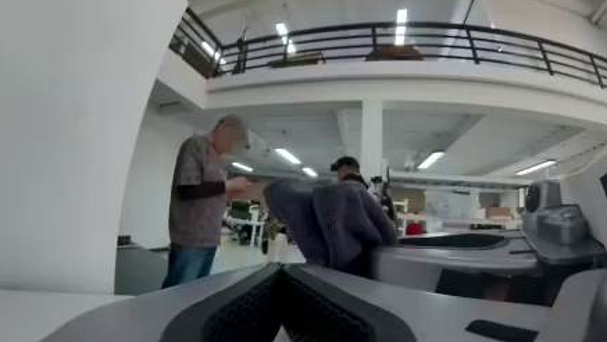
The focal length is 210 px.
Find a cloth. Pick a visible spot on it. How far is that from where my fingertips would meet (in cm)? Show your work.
Where the fingertips would meet: at (290, 257), depth ≈ 11.0 cm
Cloth: at (334, 223), depth ≈ 11.2 cm
Ahead = object depth − fingertip depth = 11.2 − 11.0 = 0.2 cm
Right of the fingertips ≈ 2.4 cm
Down from the fingertips ≈ -1.9 cm
Total distance = √(ahead² + right² + down²) = √(0.2² + 2.4² + (-1.9)²) = 3.1 cm
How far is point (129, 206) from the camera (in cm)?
321.2
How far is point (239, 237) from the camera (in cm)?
584.4
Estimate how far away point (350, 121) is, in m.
3.305
